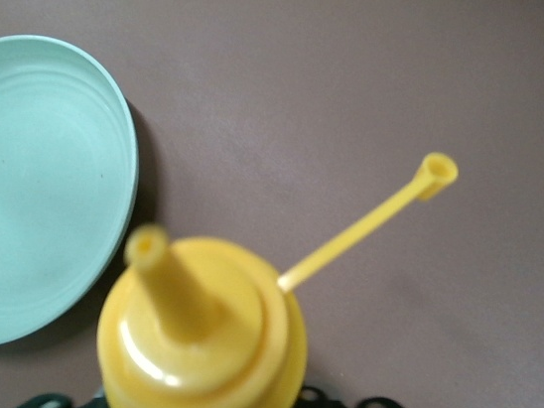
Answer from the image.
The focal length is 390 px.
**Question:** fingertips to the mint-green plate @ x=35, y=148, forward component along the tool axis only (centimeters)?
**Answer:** 11.0

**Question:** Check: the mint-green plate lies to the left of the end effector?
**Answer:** Yes

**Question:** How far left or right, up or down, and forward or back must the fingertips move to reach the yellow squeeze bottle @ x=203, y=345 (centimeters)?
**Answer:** left 0.1, then up 4.2, then back 7.4

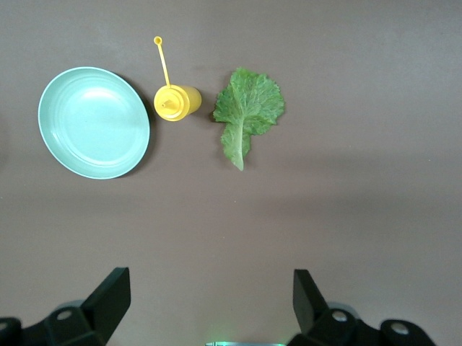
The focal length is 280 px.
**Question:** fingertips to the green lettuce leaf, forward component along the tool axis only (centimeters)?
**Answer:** 34.2

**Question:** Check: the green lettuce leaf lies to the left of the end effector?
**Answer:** No

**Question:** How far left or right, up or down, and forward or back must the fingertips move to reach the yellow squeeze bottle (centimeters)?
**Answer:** left 6.0, then up 13.0, then forward 21.2

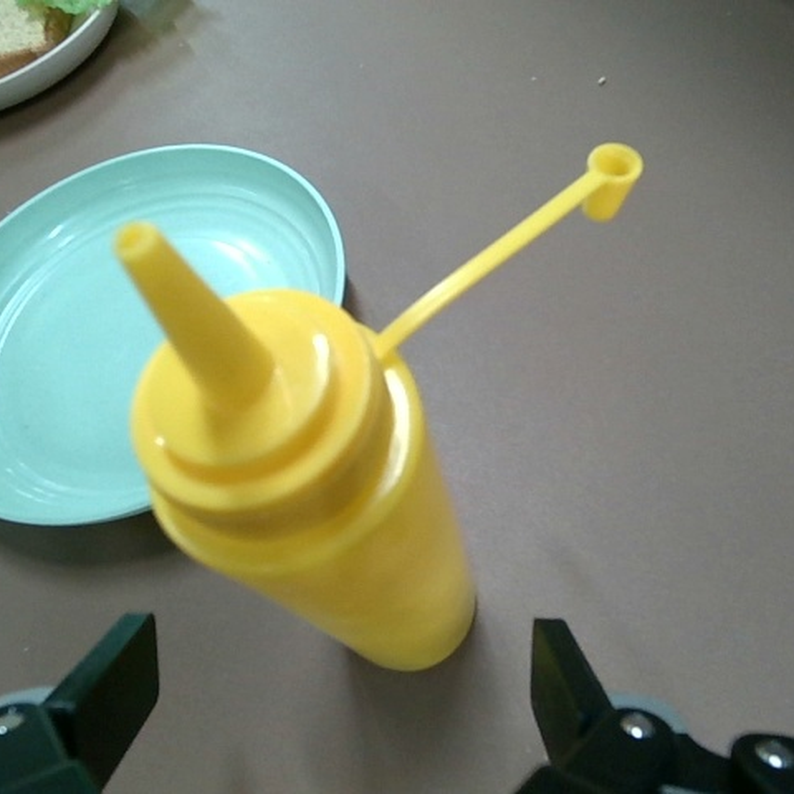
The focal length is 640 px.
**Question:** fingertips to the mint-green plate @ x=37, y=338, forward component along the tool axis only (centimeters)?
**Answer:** 15.0

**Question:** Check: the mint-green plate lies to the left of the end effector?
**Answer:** Yes

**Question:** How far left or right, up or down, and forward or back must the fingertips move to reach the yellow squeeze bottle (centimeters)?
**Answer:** left 0.5, then up 6.3, then back 7.2

